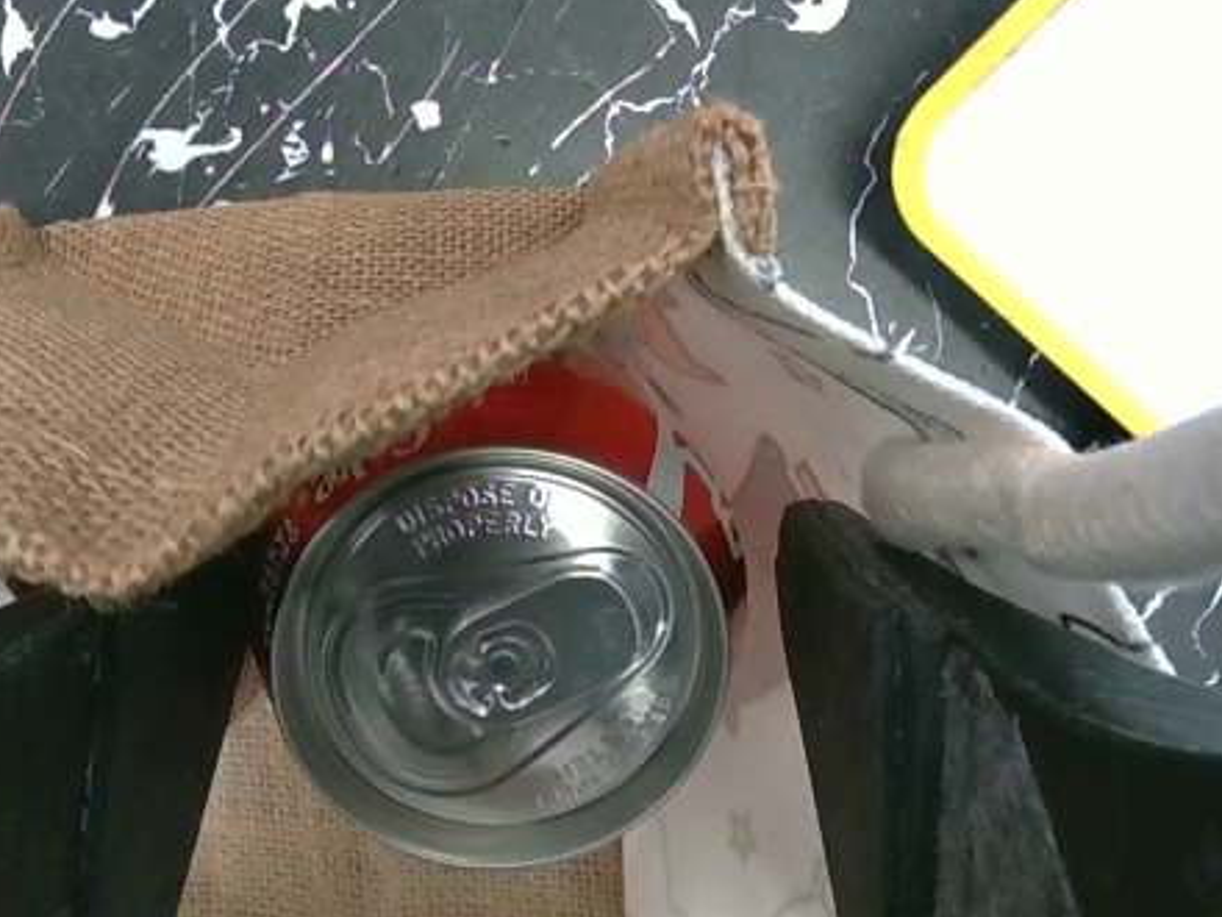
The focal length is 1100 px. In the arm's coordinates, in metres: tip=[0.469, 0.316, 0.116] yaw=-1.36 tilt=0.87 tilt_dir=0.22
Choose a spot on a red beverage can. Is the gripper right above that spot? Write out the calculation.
Red beverage can: pixel (498, 679)
Going straight down, the gripper lands at: (520, 519)
Error right in the image ≈ -0.003 m
Error up in the image ≈ -0.017 m
Image right, in the arm's axes = (cos(yaw), sin(yaw)) = (cos(-1.36), sin(-1.36)) = (0.209, -0.978)
Image up, in the arm's axes = (-sin(yaw), cos(yaw)) = (0.978, 0.209)
Move = error right × image right + error up × image up = -0.003 × (0.209, -0.978) + (-0.017) × (0.978, 0.209) = (-0.017, -0.001) m
New position = tip + move = (0.469, 0.316) + (-0.017, -0.001) = (0.452, 0.315) m
Length of the move = √((-0.017)² + (-0.001)²) = 0.017 m
Lined up (within 0.02 m)? 0.017 < 0.02, so yes
